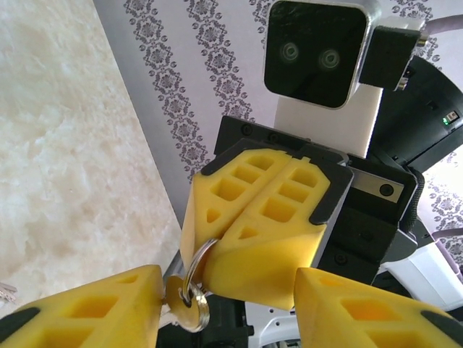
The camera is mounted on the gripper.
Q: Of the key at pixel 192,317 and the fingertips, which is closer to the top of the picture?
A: The fingertips are nearer the top of the picture than the key at pixel 192,317.
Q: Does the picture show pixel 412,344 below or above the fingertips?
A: Pixel 412,344 appears below the fingertips in the picture.
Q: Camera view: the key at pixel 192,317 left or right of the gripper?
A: Left, judging by the image.
